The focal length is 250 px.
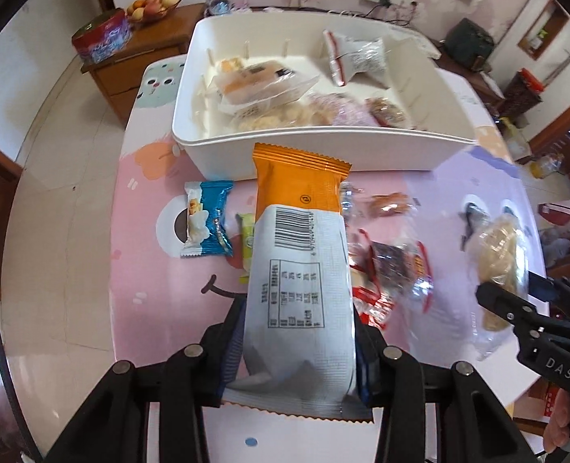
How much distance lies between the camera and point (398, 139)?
0.198m

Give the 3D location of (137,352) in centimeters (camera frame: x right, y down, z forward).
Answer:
(-15.2, 12.1, 20.0)

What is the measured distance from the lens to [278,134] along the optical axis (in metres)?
0.179

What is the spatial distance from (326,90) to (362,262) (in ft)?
0.791

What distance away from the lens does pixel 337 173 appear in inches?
4.71

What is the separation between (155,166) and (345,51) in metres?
0.297

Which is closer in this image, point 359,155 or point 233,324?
point 233,324

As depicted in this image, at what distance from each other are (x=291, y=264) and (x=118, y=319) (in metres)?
0.229

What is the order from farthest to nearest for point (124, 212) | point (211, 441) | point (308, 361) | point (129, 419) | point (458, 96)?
1. point (458, 96)
2. point (124, 212)
3. point (211, 441)
4. point (308, 361)
5. point (129, 419)

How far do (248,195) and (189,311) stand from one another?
0.129 metres

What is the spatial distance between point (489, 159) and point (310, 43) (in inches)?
13.76

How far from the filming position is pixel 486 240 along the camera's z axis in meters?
0.141

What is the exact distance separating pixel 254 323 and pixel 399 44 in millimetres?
434

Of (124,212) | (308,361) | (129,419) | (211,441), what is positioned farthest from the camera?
(124,212)

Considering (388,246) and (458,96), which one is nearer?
(388,246)

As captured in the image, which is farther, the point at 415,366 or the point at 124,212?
the point at 124,212

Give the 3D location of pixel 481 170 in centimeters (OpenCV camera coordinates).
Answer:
(30.9, -10.1, 29.6)

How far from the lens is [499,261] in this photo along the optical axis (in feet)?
0.428

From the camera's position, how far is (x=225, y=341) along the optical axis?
0.264ft

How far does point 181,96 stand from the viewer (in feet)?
0.616

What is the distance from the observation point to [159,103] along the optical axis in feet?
0.948

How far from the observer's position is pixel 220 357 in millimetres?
74

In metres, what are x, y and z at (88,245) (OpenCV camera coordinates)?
(-0.876, 0.050, 0.856)
